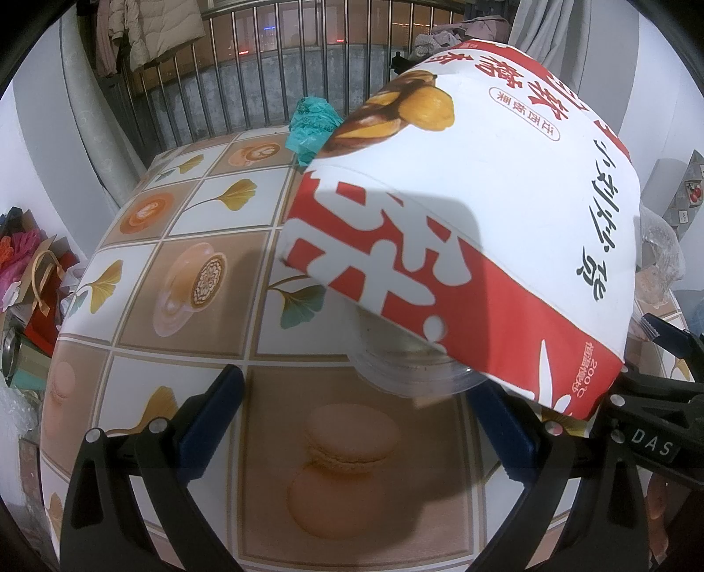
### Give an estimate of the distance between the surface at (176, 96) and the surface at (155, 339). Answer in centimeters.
It's about 242 centimetres.

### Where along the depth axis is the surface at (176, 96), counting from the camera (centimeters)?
I'd estimate 140 centimetres.

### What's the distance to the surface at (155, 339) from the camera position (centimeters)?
I'd estimate 17 centimetres.

